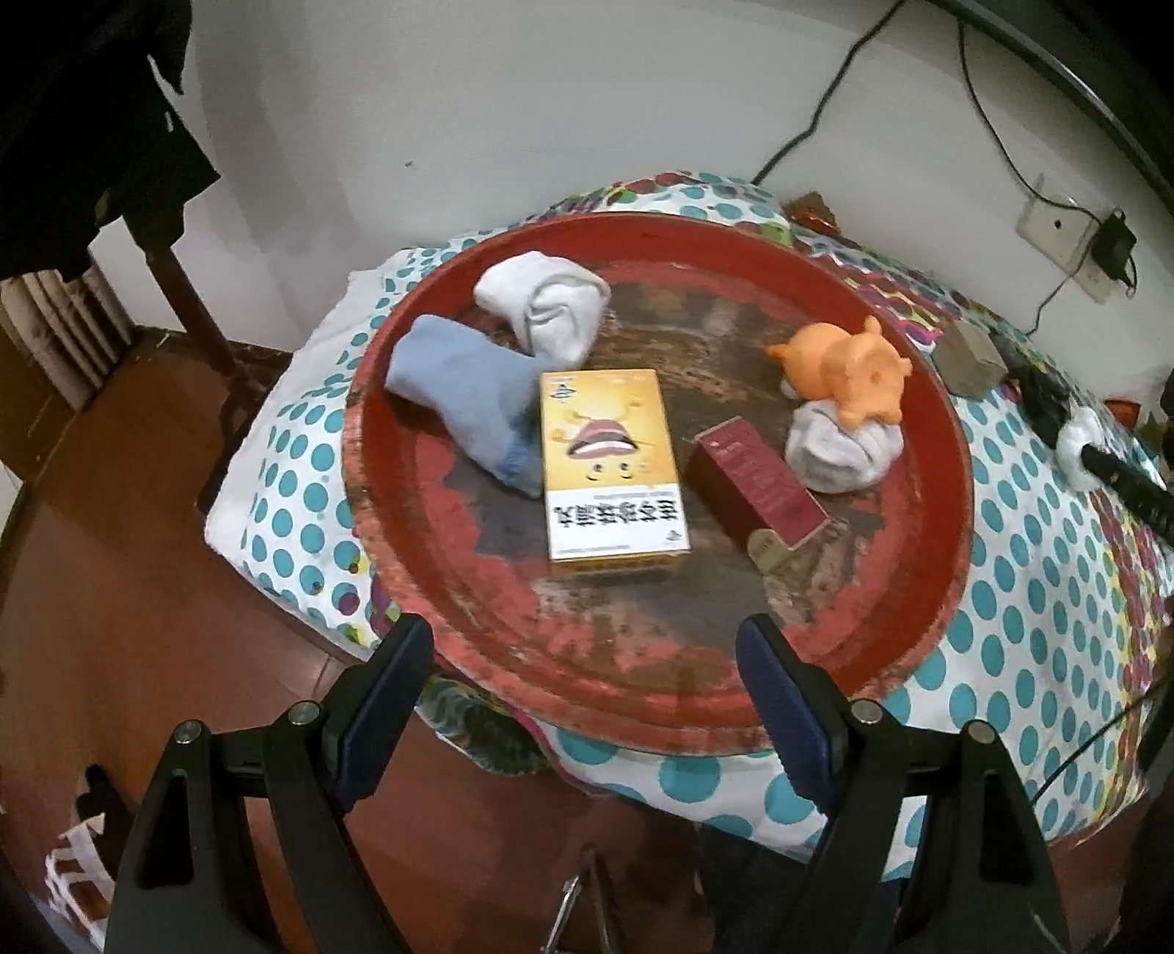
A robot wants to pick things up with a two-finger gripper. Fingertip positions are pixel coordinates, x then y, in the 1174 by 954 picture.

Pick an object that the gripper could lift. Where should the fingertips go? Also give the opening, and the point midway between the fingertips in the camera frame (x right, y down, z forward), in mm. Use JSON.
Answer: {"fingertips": [[704, 575], [836, 518]], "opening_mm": 77, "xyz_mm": [85, 21, 188]}

